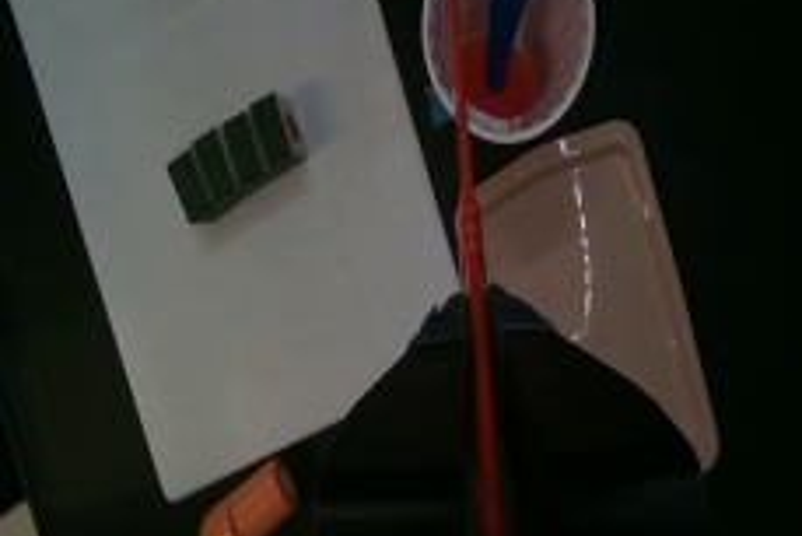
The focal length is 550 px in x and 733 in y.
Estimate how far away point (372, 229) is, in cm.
43.5
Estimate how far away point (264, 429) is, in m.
0.440
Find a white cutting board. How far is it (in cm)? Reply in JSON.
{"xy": [250, 331], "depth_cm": 44.2}
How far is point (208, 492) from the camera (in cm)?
44.3
